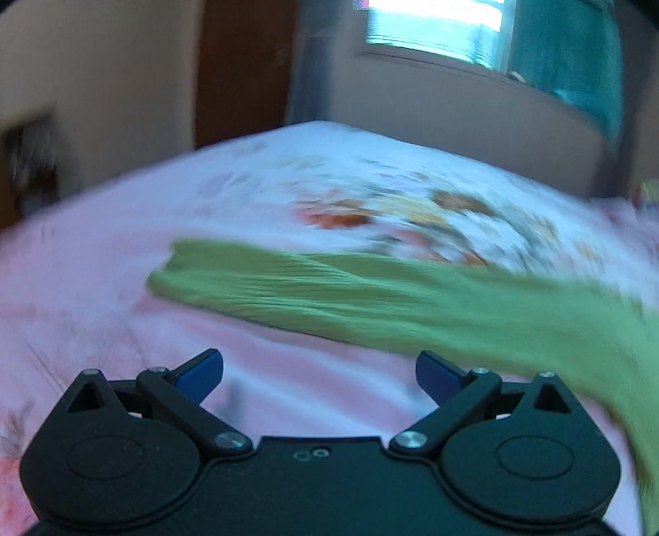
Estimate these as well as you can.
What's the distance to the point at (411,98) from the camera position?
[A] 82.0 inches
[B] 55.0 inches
B
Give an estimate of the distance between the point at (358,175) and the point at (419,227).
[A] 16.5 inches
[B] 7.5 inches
B
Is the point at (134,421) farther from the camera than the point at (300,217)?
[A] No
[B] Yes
A
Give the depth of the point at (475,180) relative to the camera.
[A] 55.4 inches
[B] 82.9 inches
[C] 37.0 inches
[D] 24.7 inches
D
